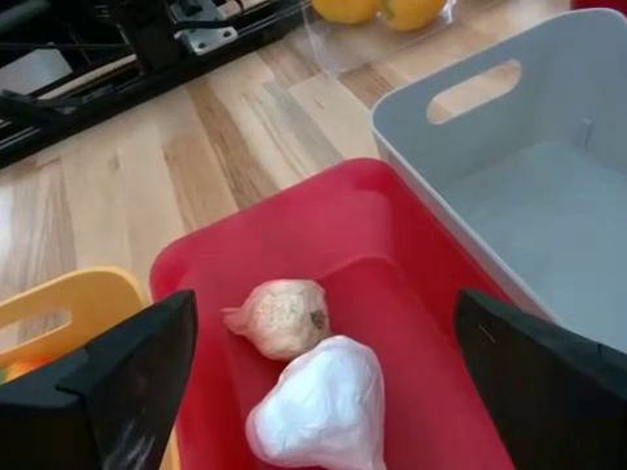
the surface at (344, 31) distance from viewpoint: 0.44 m.
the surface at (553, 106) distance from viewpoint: 0.26 m.
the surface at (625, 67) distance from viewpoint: 0.22 m.
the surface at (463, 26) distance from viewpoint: 0.40 m.
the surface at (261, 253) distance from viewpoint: 0.23 m.
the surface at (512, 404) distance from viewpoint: 0.09 m.
